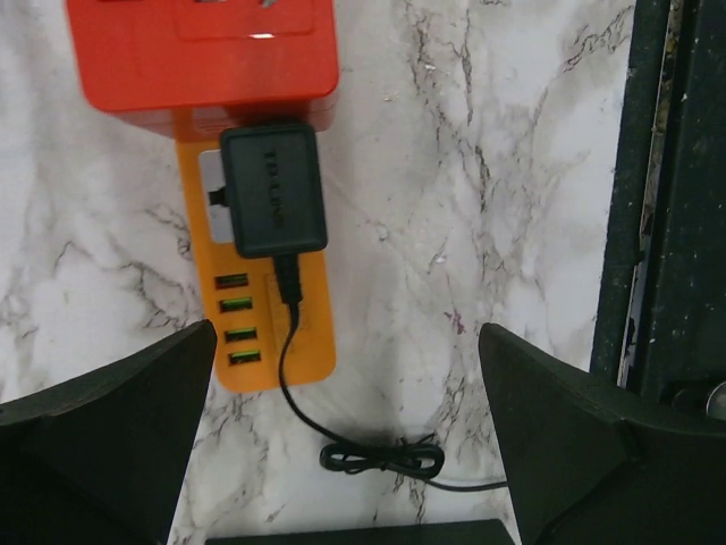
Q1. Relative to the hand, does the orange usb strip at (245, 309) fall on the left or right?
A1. Hmm, left.

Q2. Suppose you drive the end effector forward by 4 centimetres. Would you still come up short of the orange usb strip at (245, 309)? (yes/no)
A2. No

